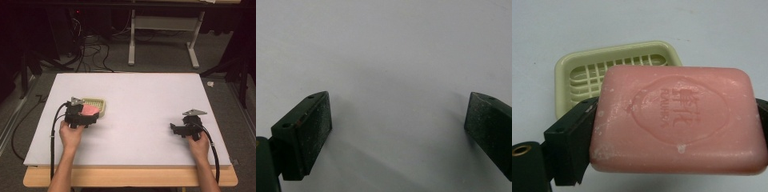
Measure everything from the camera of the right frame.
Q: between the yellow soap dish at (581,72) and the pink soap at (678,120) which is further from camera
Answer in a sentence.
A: That's the yellow soap dish.
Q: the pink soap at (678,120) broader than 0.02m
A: Yes
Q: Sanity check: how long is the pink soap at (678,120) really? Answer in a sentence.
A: It comes to about 0.073m.
